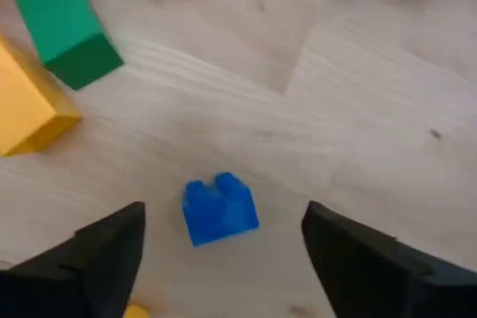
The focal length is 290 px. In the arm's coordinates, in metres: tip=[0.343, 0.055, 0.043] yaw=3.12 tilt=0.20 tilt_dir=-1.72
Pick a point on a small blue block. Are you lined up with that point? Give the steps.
Small blue block: pixel (219, 211)
Spot straight below the gripper: (221, 197)
Gap right in the picture ≈ -0.002 m
Gap up in the picture ≈ -0.006 m
Picture right, in the arm's axes = (cos(yaw), sin(yaw)) = (cos(3.12), sin(3.12)) = (-1.000, 0.022)
Picture up, in the arm's axes = (-sin(yaw), cos(yaw)) = (-0.022, -1.000)
Move = gap right · picture right + gap up · picture up = -0.002 · (-1.000, 0.022) + (-0.006) · (-0.022, -1.000) = (0.002, 0.006) m
Target = tip + move = (0.343, 0.055) + (0.002, 0.006) = (0.345, 0.061) m
Length of the move = √(0.002² + 0.006²) = 0.006 m
Lined up (within 0.02 m)? 0.006 < 0.02, so yes
